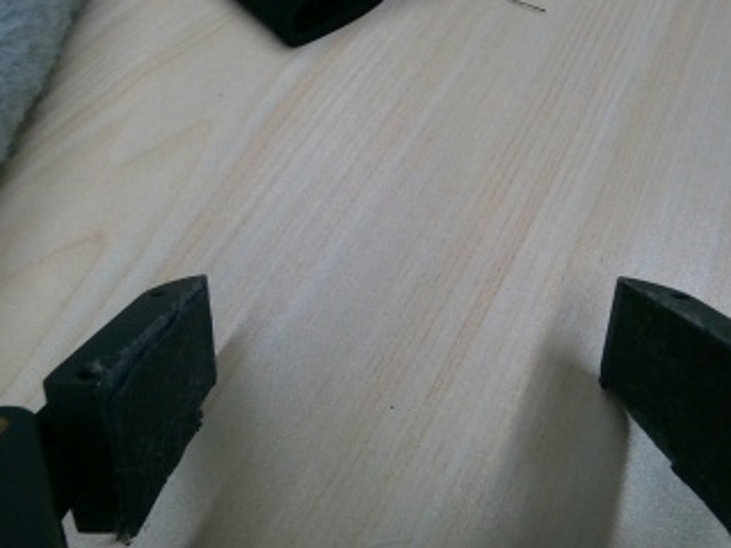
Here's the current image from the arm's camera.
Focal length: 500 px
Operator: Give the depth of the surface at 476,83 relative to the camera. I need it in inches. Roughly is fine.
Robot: 6 in
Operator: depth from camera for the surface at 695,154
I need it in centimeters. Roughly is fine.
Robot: 13 cm
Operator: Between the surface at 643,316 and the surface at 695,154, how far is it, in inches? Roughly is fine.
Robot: 3 in
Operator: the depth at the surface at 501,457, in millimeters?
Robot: 98 mm
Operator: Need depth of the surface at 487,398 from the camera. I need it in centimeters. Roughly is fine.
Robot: 10 cm
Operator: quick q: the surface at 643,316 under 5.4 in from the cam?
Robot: yes
